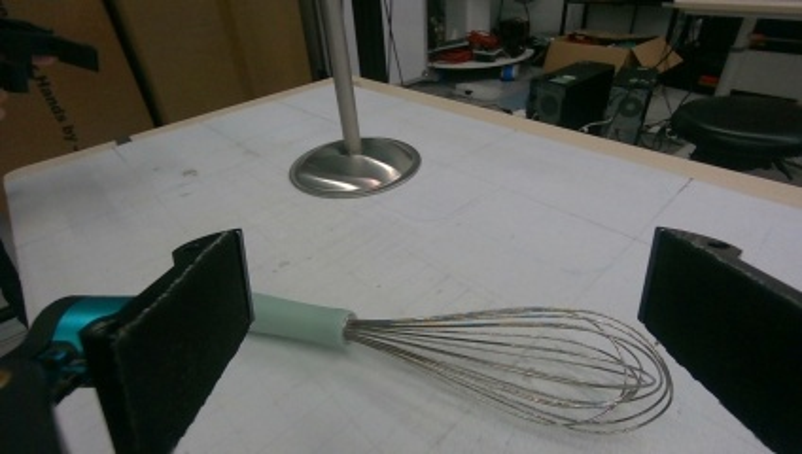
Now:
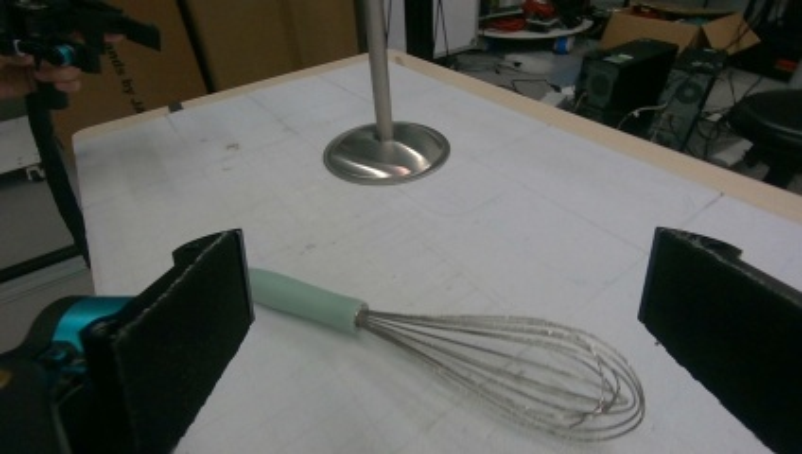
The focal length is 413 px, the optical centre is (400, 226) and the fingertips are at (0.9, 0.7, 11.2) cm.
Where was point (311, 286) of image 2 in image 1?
[290, 301]
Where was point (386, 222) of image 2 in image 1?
[363, 232]
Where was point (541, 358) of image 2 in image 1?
[551, 350]
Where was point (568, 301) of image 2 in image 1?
[568, 289]
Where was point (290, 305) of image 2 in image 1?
[269, 325]
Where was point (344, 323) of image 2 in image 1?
[330, 337]
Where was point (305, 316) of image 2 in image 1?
[286, 335]
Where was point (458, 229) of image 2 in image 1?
[440, 233]
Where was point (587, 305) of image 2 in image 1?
[585, 293]
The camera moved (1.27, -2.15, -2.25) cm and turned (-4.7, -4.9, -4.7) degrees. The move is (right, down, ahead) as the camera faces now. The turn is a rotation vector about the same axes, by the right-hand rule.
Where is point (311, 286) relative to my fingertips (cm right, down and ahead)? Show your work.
Match in image 1: (290, 301)
Lens distortion: small
Corrected for the turn = (290, 301) rotated by (4.7, 4.9, 4.7) degrees = (324, 258)
Shift in y = 258 - 286 = -28 px
Pixels from centre = 258 - 226 = 32 px
Depth = (focal length * move down - pixels from centre * move ahead) / shift = (413 * (-2.15) - 32 * (-2.25)) / (-28) = (-887.95 - (-72)) / (-28) = -815.95 / (-28) = 29.1 cm
Right of the camera = (x - centre x) * depth / focal length = (311 - 400) * 29.1 / 413 = -6.3 cm
Down from the camera = (y - centre y) * depth / focal length = (286 - 226) * 29.1 / 413 = 4.2 cm
From the fingertips = (right, down, depth) - fingertips = (-6.3, 4.2, 29.1) - (0.9, 0.7, 11.2) = (-7.2, 3.5, 17.9) cm
If I closed now, would that point be between the fingertips? no
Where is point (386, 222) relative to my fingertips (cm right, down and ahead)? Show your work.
Match in image 1: (363, 232)
Lens distortion: small
Corrected for the turn = (363, 232) rotated by (4.7, 4.9, 4.7) degrees = (399, 197)
Shift in y = 197 - 222 = -25 px
Pixels from centre = 197 - 226 = -29 px
Depth = (focal length * move down - pixels from centre * move ahead) / shift = (413 * (-2.15) - (-29) * (-2.25)) / (-25) = (-887.95 - 65.25) / (-25) = -953.2 / (-25) = 38.1 cm
Right of the camera = (x - centre x) * depth / focal length = (386 - 400) * 38.1 / 413 = -1.3 cm
Down from the camera = (y - centre y) * depth / focal length = (222 - 226) * 38.1 / 413 = -0.4 cm
From the fingertips = (right, down, depth) - fingertips = (-1.3, -0.4, 38.1) - (0.9, 0.7, 11.2) = (-2.2, -1.1, 26.9) cm
If I closed now, would that point be between the fingertips? no
